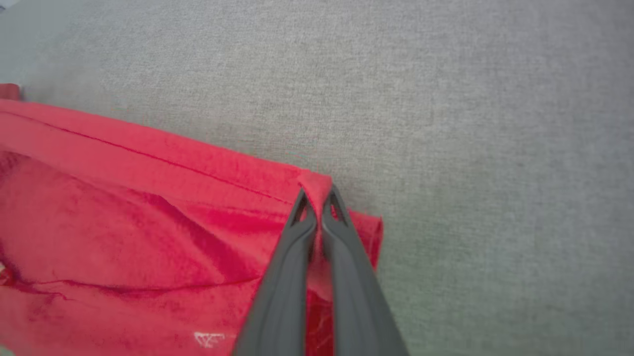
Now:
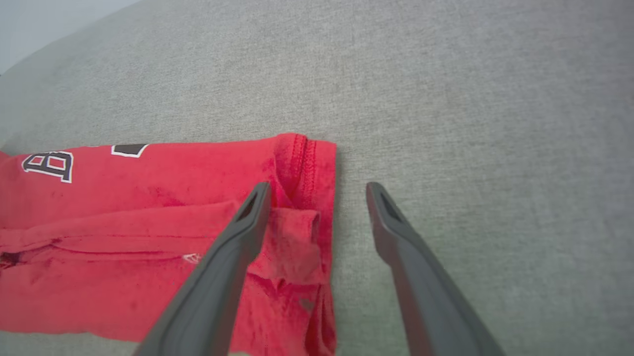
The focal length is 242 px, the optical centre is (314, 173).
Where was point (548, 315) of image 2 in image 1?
out of view
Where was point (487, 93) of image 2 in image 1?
[582, 244]
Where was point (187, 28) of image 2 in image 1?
[217, 28]
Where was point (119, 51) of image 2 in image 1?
[130, 35]
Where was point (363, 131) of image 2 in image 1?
[426, 256]
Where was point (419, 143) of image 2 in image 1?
[490, 290]
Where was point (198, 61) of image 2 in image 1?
[229, 87]
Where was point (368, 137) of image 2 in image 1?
[431, 266]
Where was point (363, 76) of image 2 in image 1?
[437, 178]
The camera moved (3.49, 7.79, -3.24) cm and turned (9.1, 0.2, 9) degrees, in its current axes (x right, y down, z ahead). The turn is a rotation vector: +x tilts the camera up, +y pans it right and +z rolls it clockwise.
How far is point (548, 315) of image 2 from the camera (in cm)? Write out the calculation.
Match in image 1: out of view, so can't triangulate
Depth by eye ≈ 9.8 cm
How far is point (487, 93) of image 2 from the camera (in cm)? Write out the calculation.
Match in image 1: (582, 244)
Lens distortion: too large to triangulate
Depth by eye ≈ 13.7 cm
